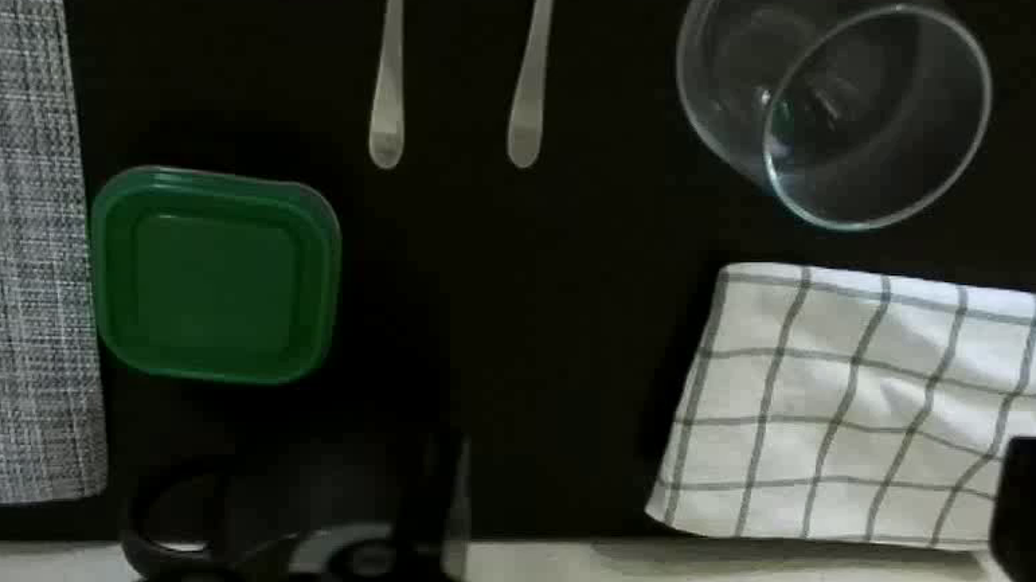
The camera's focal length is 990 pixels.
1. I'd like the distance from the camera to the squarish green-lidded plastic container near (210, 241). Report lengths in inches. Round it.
15
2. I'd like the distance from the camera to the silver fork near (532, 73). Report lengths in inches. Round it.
15
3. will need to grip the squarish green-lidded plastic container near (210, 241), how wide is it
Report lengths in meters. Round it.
0.09
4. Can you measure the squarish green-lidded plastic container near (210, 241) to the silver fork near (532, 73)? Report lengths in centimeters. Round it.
14
